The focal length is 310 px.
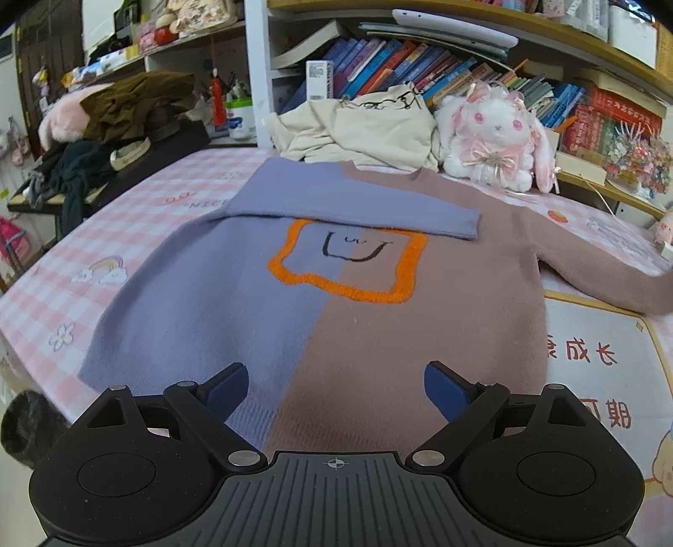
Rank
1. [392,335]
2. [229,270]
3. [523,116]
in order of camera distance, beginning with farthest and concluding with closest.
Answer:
[523,116] > [229,270] > [392,335]

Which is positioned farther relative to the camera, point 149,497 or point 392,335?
point 392,335

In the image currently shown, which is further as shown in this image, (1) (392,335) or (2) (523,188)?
(2) (523,188)

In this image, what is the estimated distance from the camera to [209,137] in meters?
0.69

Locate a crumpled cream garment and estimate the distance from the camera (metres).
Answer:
(362, 131), 0.500 metres

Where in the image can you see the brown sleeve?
(610, 282)

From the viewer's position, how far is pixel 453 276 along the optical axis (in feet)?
0.88

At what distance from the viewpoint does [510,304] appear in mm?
238

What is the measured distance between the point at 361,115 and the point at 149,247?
417mm

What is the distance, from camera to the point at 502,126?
14.89 inches

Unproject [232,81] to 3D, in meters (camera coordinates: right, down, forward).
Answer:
(-0.294, -0.585, 0.704)

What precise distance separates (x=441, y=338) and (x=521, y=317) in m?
0.08

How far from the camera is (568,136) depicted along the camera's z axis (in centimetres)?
43.5

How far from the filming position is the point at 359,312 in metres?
0.23

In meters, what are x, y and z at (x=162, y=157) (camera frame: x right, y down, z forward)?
(-0.372, -0.282, 0.550)

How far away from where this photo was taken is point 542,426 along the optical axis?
6.3 centimetres

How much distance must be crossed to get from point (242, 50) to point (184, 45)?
178 millimetres

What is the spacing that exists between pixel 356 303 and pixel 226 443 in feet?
0.61

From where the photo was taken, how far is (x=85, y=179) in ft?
1.47

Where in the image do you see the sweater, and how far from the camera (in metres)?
(337, 295), 0.249 metres
